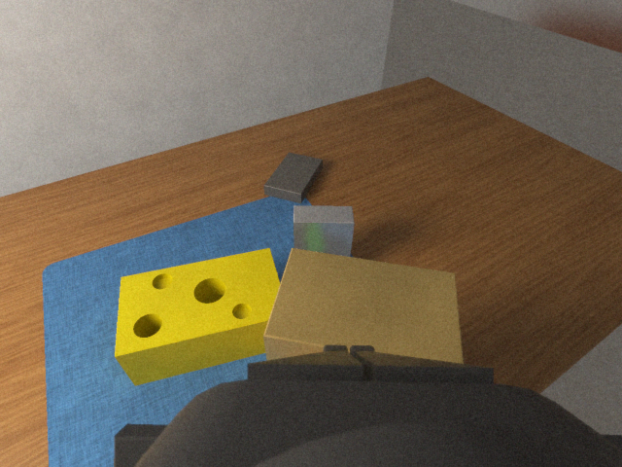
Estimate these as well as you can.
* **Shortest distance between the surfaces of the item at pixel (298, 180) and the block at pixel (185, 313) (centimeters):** 14
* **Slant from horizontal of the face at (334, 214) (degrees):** 0
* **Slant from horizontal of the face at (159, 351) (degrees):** 89
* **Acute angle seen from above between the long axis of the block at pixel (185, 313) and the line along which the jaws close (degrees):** 18
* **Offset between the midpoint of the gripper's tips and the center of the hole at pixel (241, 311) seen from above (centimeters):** 14
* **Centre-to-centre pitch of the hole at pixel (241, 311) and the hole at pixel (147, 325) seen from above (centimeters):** 8
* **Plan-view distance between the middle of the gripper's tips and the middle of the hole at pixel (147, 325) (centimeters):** 19
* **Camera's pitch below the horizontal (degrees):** 44
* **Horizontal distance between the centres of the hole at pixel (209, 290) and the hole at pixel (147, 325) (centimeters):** 6
